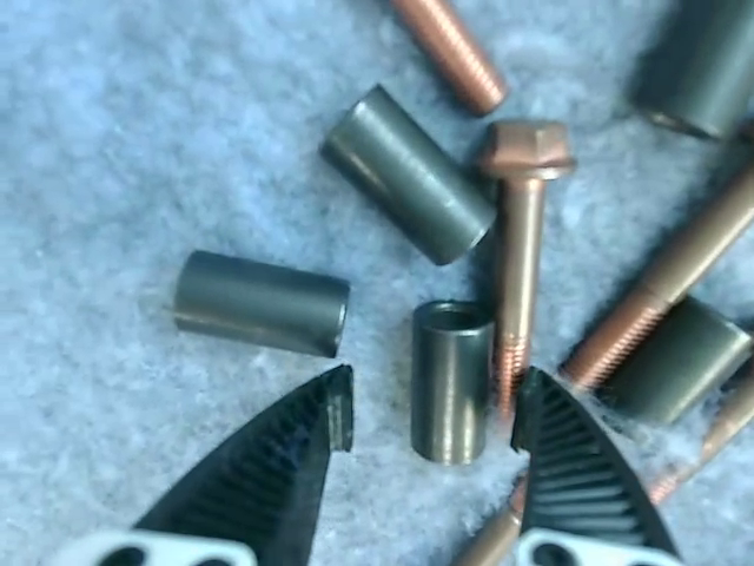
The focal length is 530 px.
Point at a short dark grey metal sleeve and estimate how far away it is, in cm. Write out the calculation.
Location: (381, 150)
Edges: (346, 115), (475, 245)
Span in pixels = √((475 - 346)² + (245 - 115)²) = 183 px
Actual span ≈ 3.4 cm
Depth = focal length × actual span / span in pixels = 530 × 3.4 / 183 = 9.8 cm
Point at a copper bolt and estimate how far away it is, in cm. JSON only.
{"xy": [438, 28], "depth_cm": 9.9}
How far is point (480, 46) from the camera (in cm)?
10.3
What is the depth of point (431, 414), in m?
0.119
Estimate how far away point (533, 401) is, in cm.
11.0
